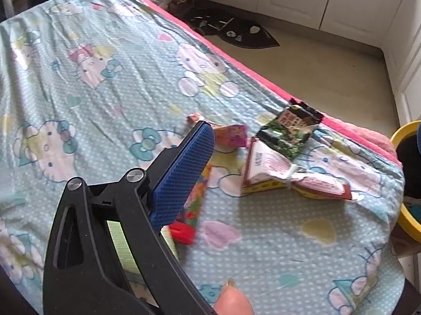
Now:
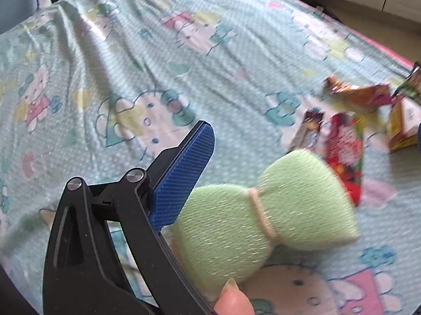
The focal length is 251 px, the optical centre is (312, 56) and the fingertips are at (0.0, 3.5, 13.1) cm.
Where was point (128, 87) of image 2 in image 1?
[36, 116]
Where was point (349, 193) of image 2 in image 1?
[177, 232]
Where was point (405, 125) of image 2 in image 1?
[250, 171]
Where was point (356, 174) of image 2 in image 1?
[186, 216]
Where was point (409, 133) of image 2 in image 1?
[253, 180]
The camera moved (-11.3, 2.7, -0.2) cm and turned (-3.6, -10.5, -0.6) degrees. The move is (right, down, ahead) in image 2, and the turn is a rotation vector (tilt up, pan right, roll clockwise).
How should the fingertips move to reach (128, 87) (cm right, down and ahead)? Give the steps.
In image 1: (36, 116)
Lens distortion: too large to triangulate
Depth by eye ≈ 23.0 cm
Right of the camera ≈ -21.2 cm
Down from the camera ≈ 3.6 cm
Offset = (right, down, depth) − fingertips = (-21.2, 3.6, 23.0) − (0.0, 3.5, 13.1) = (-21.2, 0.1, 9.9) cm
Between the fingers? no
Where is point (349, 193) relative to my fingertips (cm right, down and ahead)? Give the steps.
In image 1: (177, 232)
Lens distortion: too large to triangulate
Depth by eye ≈ 17.5 cm
Right of the camera ≈ 2.9 cm
Down from the camera ≈ 10.8 cm
Offset = (right, down, depth) − fingertips = (2.9, 10.8, 17.5) − (0.0, 3.5, 13.1) = (2.9, 7.3, 4.4) cm
Between the fingers? no
